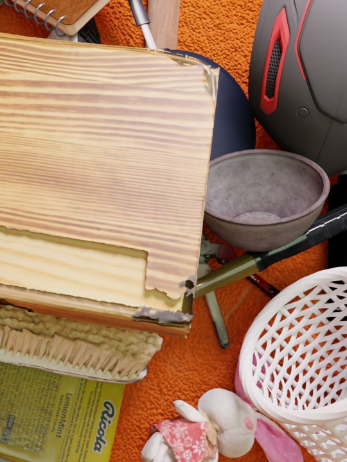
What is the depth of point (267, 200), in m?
0.626
